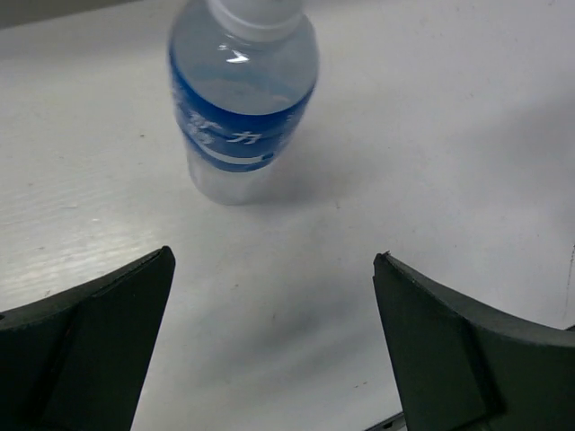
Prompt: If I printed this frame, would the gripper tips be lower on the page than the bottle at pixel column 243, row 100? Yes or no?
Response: Yes.

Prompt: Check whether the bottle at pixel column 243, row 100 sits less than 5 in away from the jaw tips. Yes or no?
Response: Yes.

